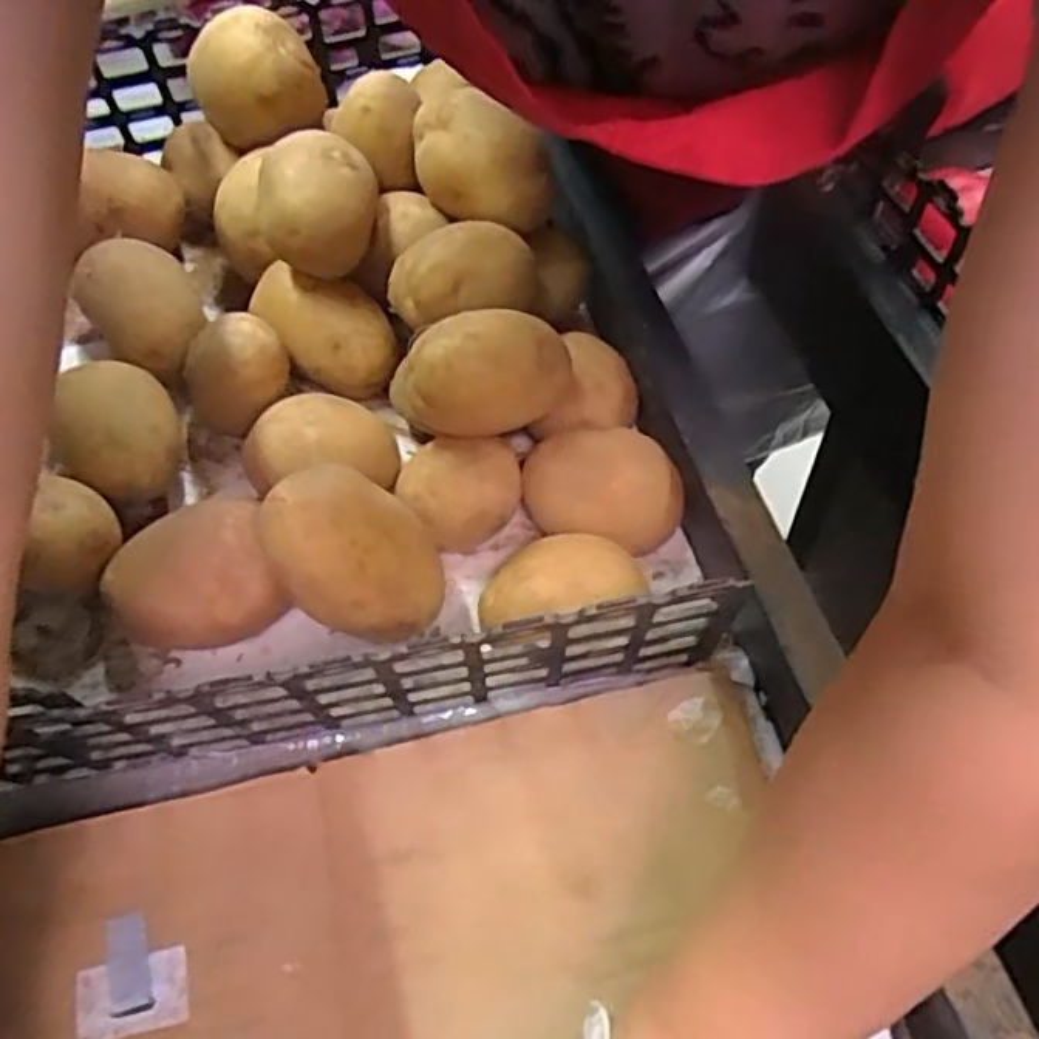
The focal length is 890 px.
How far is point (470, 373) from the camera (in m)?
0.43
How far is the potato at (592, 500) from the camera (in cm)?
47.4
